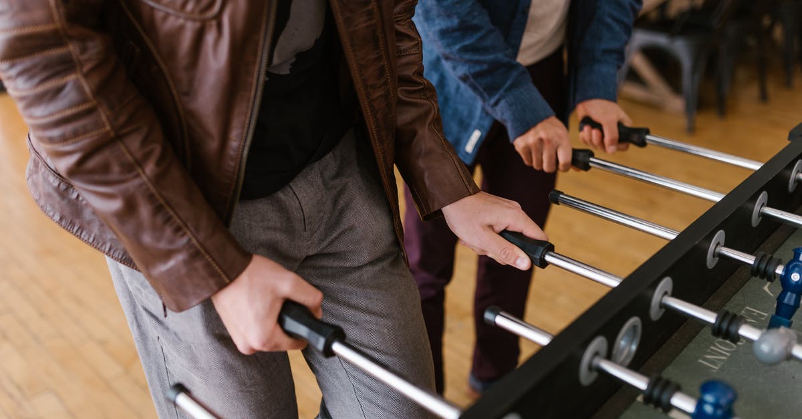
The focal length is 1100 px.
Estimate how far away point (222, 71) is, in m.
1.27
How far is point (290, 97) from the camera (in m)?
1.39
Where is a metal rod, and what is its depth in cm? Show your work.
Position in the image: (649, 228)
Edge pixels: (557, 198), (782, 271)
Apparent size = √((782 − 557)² + (271 − 198)²) = 237 px
Real size ≈ 31.7 cm
Depth = focal length × real size ÷ apparent size = 1100 × 31.7 ÷ 237 = 147.1 cm
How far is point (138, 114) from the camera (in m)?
1.25
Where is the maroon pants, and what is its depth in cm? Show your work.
Position in the image: (488, 272)
Edge pixels: (440, 392), (541, 60)
Apparent size = √((541 − 440)² + (392 − 60)²) = 347 px
Real size ≈ 65.9 cm
Depth = focal length × real size ÷ apparent size = 1100 × 65.9 ÷ 347 = 208.9 cm
